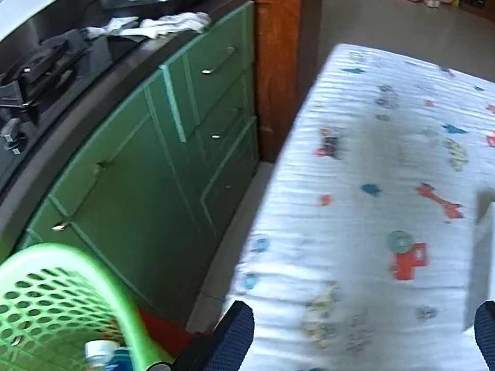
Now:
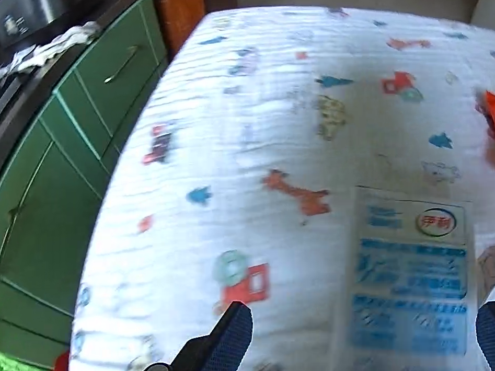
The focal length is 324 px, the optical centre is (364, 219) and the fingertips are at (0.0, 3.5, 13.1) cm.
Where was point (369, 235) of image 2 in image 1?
out of view
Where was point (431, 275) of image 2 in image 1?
out of view
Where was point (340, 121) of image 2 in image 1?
[463, 160]
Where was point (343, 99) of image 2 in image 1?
[463, 144]
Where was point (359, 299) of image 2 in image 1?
out of view
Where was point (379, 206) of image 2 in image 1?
out of view
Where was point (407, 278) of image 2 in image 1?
out of view
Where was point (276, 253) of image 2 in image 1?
[430, 238]
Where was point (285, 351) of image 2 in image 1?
[439, 300]
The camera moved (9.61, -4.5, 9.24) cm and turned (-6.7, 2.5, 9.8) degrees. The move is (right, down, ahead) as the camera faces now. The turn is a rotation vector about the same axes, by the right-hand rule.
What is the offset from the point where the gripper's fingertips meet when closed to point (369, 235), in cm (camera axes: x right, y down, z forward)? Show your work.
Match in image 1: out of view, so can't triangulate
Depth ≈ 15.1 cm
Right of the camera = (x − centre x) × depth ÷ focal length = (369 − 364) × 15.1 ÷ 324 = 0.2 cm
Down from the camera = (y − centre y) × depth ÷ focal length = (235 − 219) × 15.1 ÷ 324 = 0.7 cm
From the fingertips = (right, down, depth) − fingertips = (0.2, 0.7, 15.1) − (0.0, 3.5, 13.1) = (0.2, -2.8, 2.0) cm
Between the fingers? no
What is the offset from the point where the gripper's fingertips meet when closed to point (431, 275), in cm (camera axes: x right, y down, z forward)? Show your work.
Match in image 1: out of view, so can't triangulate
Depth ≈ 14.4 cm
Right of the camera ≈ 3.1 cm
Down from the camera ≈ 2.6 cm
From the fingertips = (right, down, depth) − fingertips = (3.1, 2.6, 14.4) − (0.0, 3.5, 13.1) = (3.1, -0.9, 1.3) cm
Between the fingers? no
